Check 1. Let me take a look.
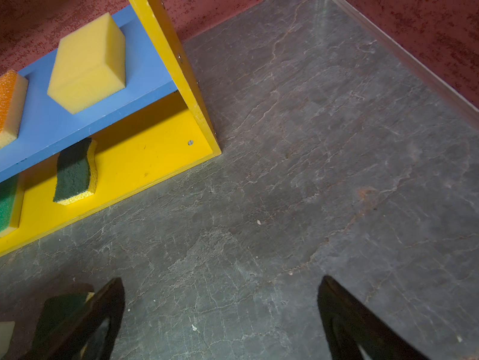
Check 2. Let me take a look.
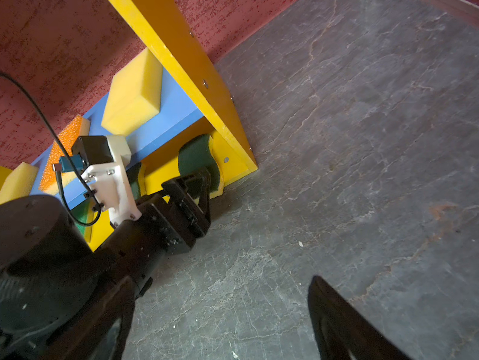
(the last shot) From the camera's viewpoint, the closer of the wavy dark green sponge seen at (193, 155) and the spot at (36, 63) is the wavy dark green sponge seen at (193, 155).
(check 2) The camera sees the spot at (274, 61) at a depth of 15.5 inches.
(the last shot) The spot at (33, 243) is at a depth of 3.7 inches.
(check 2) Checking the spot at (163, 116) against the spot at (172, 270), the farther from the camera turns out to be the spot at (172, 270).
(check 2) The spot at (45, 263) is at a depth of 4.0 inches.
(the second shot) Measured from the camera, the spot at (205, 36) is 18.2 inches away.
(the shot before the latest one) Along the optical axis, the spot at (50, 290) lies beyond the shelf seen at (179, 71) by 3.8 inches.
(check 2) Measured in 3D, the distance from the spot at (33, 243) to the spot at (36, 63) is 21.4 inches.
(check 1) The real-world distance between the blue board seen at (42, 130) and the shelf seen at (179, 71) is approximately 6.9 inches.
